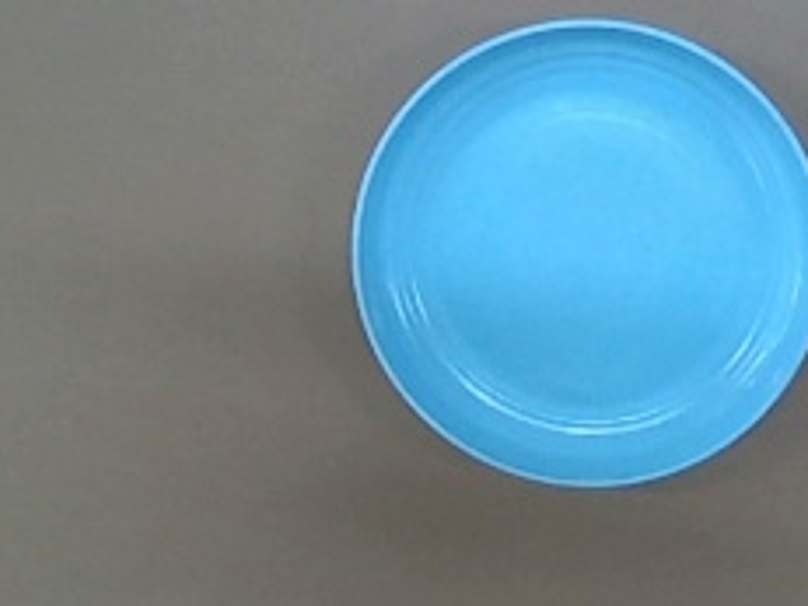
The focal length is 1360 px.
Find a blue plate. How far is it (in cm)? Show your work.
Pixel: (592, 225)
Edge pixels: (591, 19), (591, 485)
Size in pixels = 485 − 19 = 466 px
Physical size ≈ 19.7 cm
Distance from the camera = focal length × physical size / size in pixels = 1360 × 19.7 / 466 = 57.5 cm
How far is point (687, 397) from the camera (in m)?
0.590
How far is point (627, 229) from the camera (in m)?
0.581
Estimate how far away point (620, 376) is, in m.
0.593
